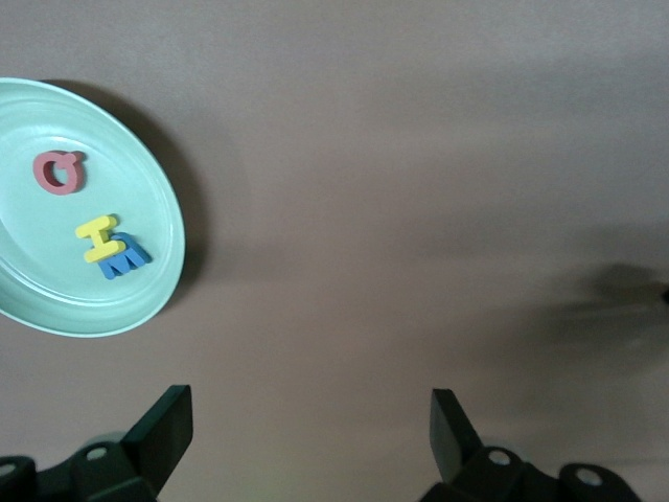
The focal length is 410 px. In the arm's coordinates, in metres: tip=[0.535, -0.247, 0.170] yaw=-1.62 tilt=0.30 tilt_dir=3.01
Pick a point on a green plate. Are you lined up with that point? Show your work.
Green plate: pixel (59, 293)
Spot straight below the gripper: (329, 250)
Error right in the image ~ -0.233 m
Error up in the image ~ -0.034 m
Image right, in the arm's axes = (cos(yaw), sin(yaw)) = (cos(-1.62), sin(-1.62)) = (-0.049, -0.999)
Image up, in the arm's axes = (-sin(yaw), cos(yaw)) = (0.999, -0.049)
Move = error right * image right + error up * image up = -0.233 * (-0.049, -0.999) + (-0.034) * (0.999, -0.049) = (-0.023, 0.234) m
New position = tip + move = (0.535, -0.247) + (-0.023, 0.234) = (0.512, -0.013) m
Distance to move = sqrt((-0.023)**2 + 0.234**2) = 0.235 m
Lined up (within 0.02 m)? 0.235 >= 0.02, so no
